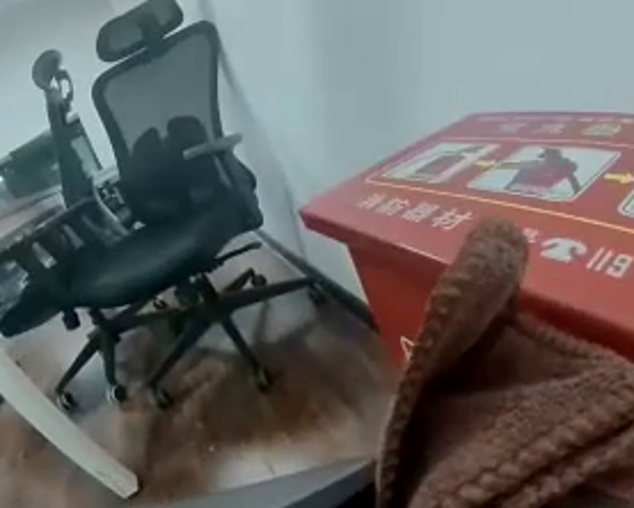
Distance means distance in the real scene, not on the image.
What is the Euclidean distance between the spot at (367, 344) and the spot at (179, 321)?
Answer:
73.3 cm
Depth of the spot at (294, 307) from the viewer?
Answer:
114.8 cm
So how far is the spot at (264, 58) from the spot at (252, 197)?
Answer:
33.1 cm
